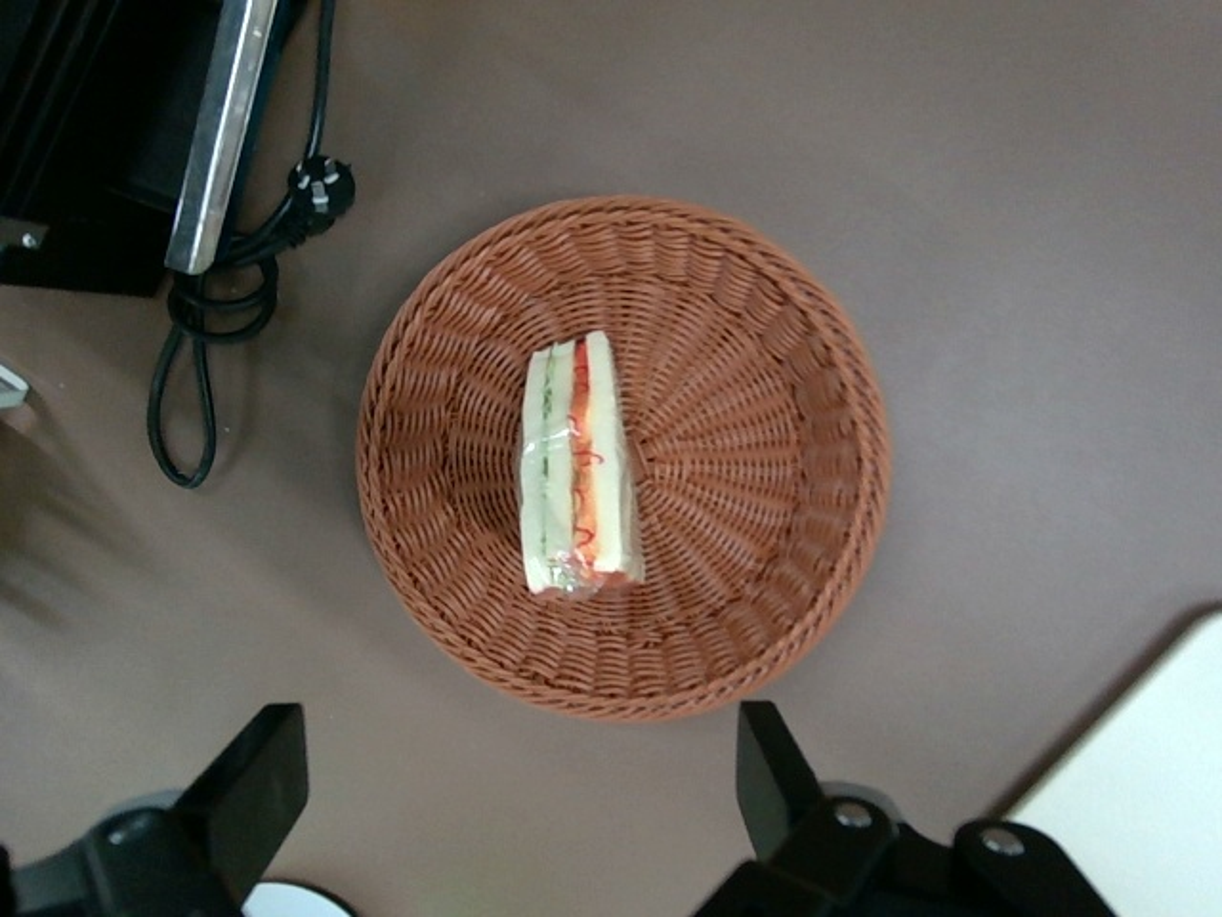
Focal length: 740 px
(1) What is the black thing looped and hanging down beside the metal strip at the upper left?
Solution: It is a black power cord with a plug on it.
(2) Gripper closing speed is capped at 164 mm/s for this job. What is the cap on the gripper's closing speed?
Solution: The gripper's closing speed is capped at 164 mm/s.
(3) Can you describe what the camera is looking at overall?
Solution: The camera looks down on a grey-brown surface with a round, reddish-brown wicker basket holding a wrapped sandwich. A black object with a metal strip and a looped power cord is at the upper left, and part of a white object shows at the lower right. Two black gripper fingers reach in from the bottom edge.
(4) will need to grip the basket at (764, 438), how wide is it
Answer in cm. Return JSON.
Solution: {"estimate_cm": 29.3}
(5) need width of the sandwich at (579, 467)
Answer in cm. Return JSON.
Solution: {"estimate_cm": 5.7}
